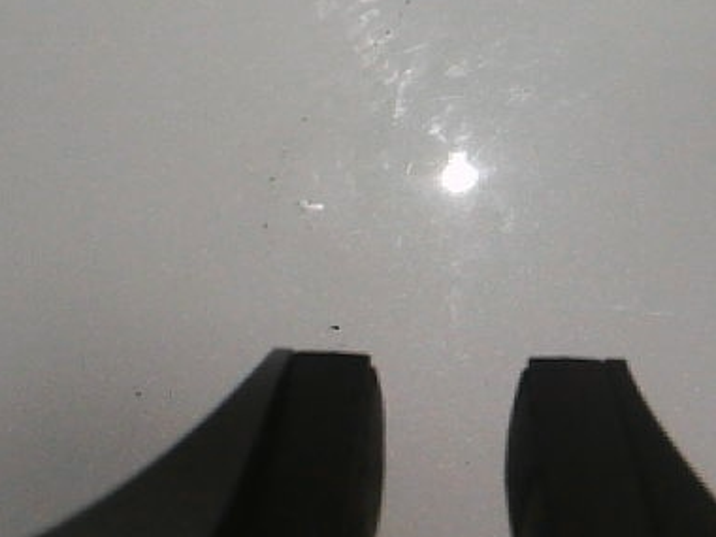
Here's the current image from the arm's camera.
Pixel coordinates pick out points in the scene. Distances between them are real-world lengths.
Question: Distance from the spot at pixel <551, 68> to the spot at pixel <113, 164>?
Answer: 7.3in

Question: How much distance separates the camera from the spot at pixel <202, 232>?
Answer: 14.6in

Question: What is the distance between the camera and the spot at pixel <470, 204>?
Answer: 13.6in

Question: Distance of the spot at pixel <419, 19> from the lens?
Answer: 15.4in

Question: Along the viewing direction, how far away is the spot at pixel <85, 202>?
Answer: 15.4in

